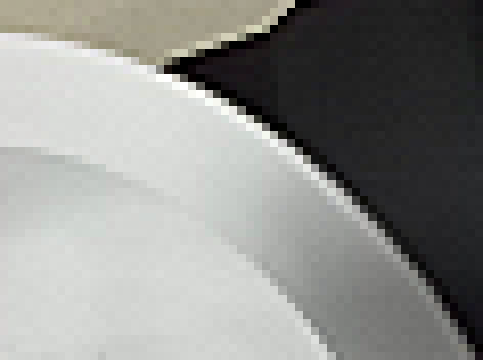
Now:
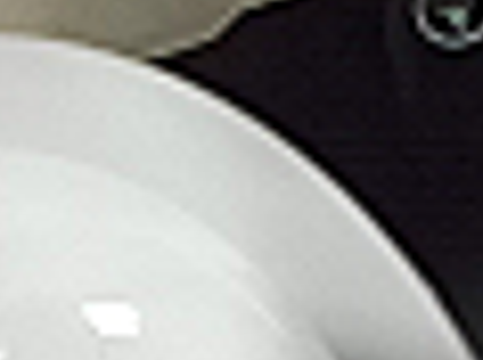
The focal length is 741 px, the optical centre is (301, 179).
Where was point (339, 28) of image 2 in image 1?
[409, 18]
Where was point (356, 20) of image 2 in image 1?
[427, 9]
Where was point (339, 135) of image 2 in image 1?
[410, 132]
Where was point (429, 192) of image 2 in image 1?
out of view
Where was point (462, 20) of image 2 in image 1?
out of view
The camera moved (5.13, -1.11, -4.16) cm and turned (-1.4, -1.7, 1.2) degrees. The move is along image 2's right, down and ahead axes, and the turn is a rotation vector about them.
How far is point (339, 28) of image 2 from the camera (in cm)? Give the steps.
In image 1: (409, 18)
Lens distortion: small
Without the rotation = (409, 18) rotated by (1.4, 1.7, -1.2) degrees = (429, -4)
Shift in x = 429 − 339 = 90 px
Pixels from centre = 429 − 301 = 128 px
Depth = (focal length × move right − pixels from centre × move ahead) / shift = (741 × 5.13 − 128 × (-4.16)) / 90 = (3801.33 − (-532.48)) / 90 = 4333.81 / 90 = 48.2 cm
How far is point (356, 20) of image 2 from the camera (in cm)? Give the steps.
In image 1: (427, 9)
Lens distortion: small
Without the rotation = (427, 9) rotated by (1.4, 1.7, -1.2) degrees = (447, -14)
Shift in x = 447 − 356 = 91 px
Pixels from centre = 447 − 301 = 146 px
Depth = (focal length × move right − pixels from centre × move ahead) / shift = (741 × 5.13 − 146 × (-4.16)) / 91 = (3801.33 − (-607.36)) / 91 = 4408.69 / 91 = 48.4 cm
